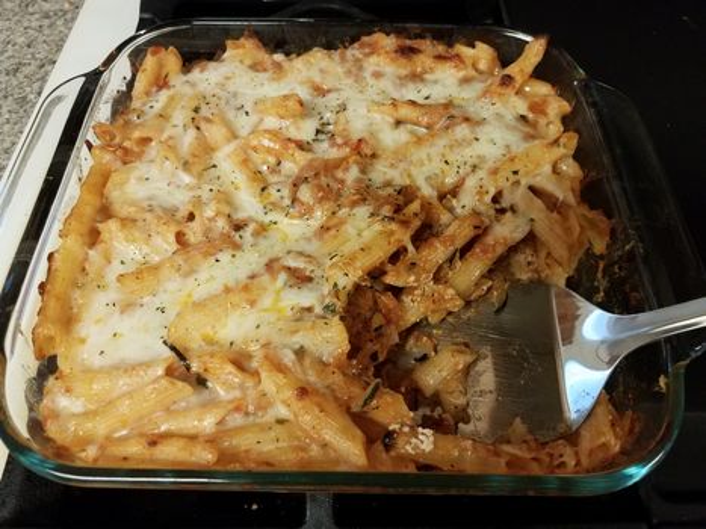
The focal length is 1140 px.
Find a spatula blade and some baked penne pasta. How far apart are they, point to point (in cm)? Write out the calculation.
Spatula blade: pixel (511, 365), depth ≈ 42.3 cm
Baked penne pasta: pixel (310, 260), depth ≈ 40.7 cm
Offset in the image plane ≈ 8.4 cm
Depth offset = 42.3 - 40.7 = 1.6 cm
Total distance = sqrt(offset in the image plane^2 + depth offset^2) = sqrt(8.4^2 + 1.6^2) = 8.6 cm
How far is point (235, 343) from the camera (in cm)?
38.8
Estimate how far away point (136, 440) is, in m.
0.372
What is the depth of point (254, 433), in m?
0.374
